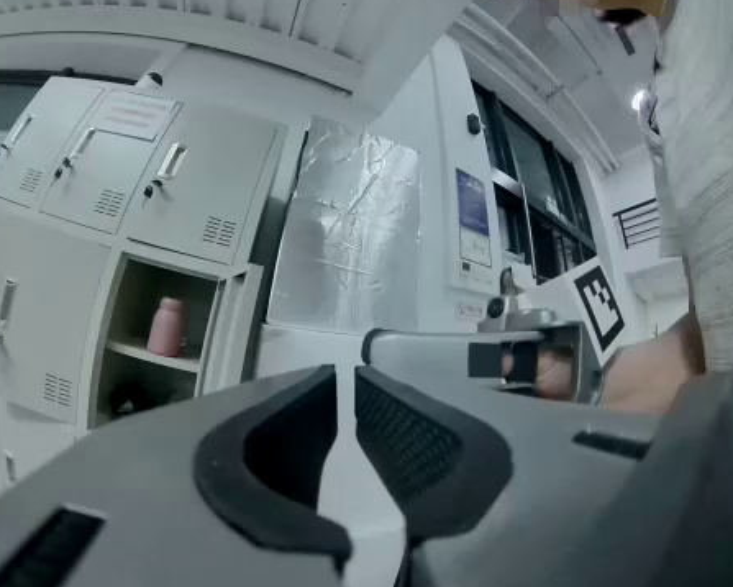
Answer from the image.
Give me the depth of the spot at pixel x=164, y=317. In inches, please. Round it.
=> In camera coordinates, the spot at pixel x=164, y=317 has a depth of 19 in.
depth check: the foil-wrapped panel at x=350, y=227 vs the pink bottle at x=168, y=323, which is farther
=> Comparing the pink bottle at x=168, y=323 and the foil-wrapped panel at x=350, y=227, the more distant object is the foil-wrapped panel.
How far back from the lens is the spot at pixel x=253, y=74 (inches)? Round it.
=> In camera coordinates, the spot at pixel x=253, y=74 has a depth of 38 in.
